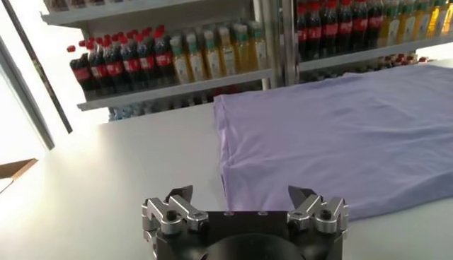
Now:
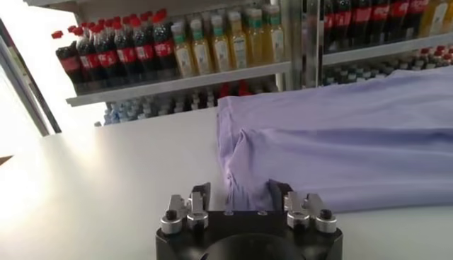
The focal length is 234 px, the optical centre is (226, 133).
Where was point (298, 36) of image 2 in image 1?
[277, 47]
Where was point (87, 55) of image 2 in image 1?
[97, 66]
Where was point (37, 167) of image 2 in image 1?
[81, 145]
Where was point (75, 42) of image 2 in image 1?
[86, 55]
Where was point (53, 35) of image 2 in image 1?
[68, 49]
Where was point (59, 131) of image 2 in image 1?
[71, 130]
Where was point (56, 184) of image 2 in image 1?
[100, 154]
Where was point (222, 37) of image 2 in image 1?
[214, 48]
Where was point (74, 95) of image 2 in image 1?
[84, 101]
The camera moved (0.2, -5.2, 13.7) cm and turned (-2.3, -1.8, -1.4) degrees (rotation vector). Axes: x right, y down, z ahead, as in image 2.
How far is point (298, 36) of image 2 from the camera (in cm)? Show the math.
Same point in image 1: (277, 47)
Lens distortion: small
Without the rotation = (277, 47) rotated by (2.3, 1.8, 1.4) degrees = (288, 37)
Shift in x = 288 - 298 = -10 px
Pixels from centre = 288 - 226 = 62 px
Depth = (focal length * move right - pixels from centre * move ahead) / shift = (234 * 0.2 - 62 * 13.7) / (-10) = (46.8 - 849.4) / (-10) = -802.6 / (-10) = 80.3 cm
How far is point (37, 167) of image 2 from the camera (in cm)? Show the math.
Same point in image 1: (81, 145)
Lens distortion: small
Without the rotation = (81, 145) rotated by (2.3, 1.8, 1.4) degrees = (91, 132)
Shift in x = 91 - 37 = 54 px
Pixels from centre = 91 - 226 = -135 px
Depth = (focal length * move right - pixels from centre * move ahead) / shift = (234 * 0.2 - (-135) * 13.7) / 54 = (46.8 - (-1849.5)) / 54 = 1896.3 / 54 = 35.1 cm
